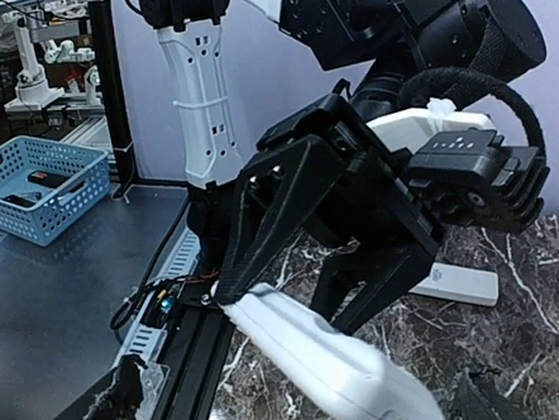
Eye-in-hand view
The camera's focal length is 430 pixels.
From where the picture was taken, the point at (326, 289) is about 22.9 cm away.
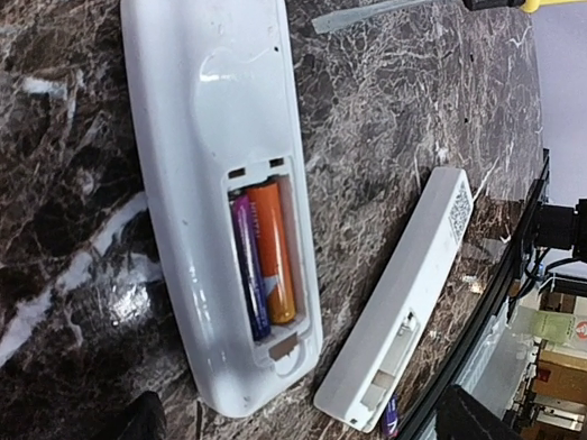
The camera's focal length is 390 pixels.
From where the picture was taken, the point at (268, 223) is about 10.5 cm away.
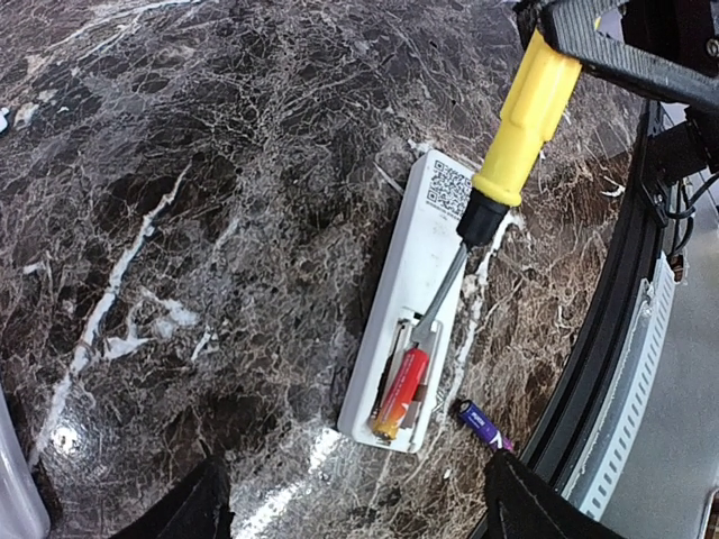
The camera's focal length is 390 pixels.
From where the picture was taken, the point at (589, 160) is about 29.3 cm away.
